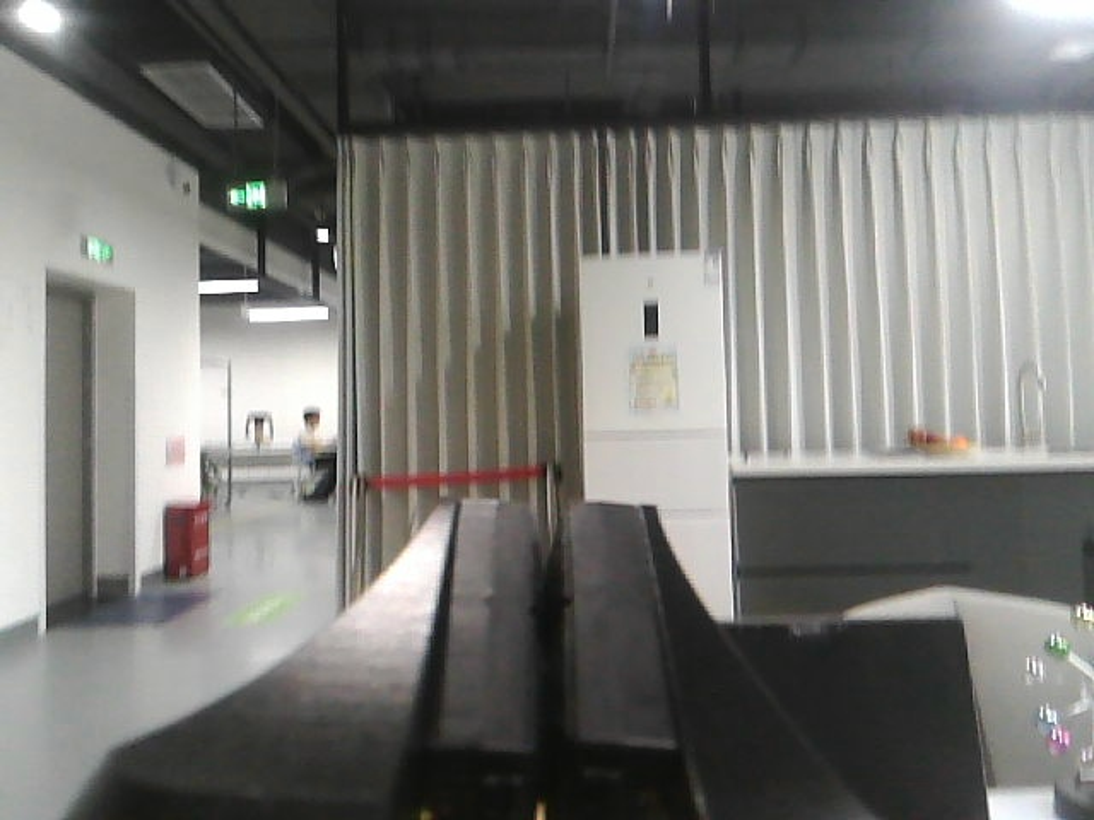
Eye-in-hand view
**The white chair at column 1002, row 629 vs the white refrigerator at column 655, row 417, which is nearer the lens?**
the white chair

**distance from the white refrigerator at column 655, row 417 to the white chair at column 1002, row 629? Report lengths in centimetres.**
about 227.5 cm

